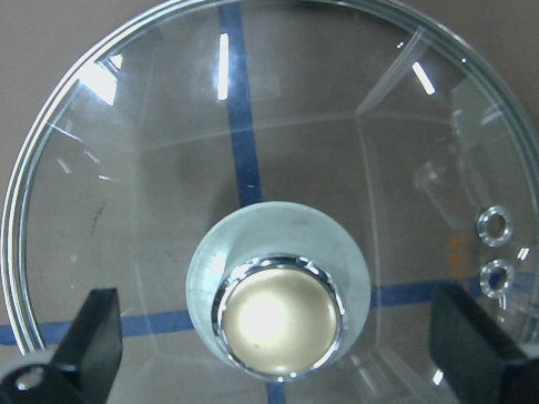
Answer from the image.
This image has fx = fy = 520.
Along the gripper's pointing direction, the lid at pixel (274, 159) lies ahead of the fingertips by 8 cm.
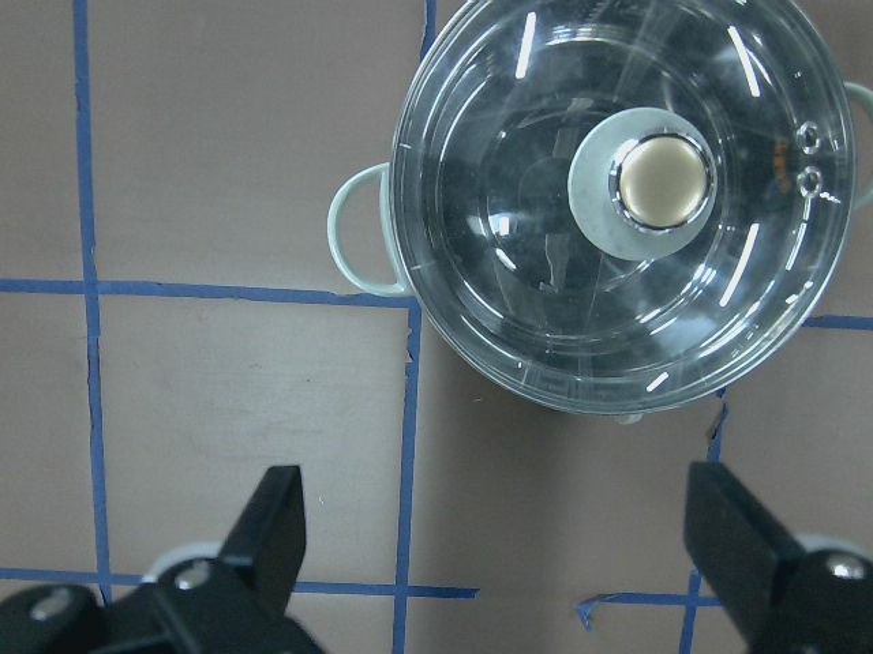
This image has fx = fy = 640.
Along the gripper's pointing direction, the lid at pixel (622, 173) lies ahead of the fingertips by 13 cm.
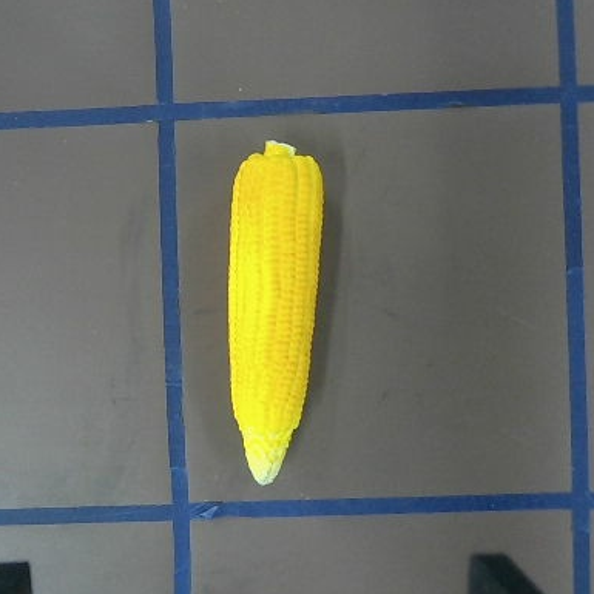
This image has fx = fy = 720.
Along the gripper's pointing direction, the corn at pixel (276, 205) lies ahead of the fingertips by 22 cm.
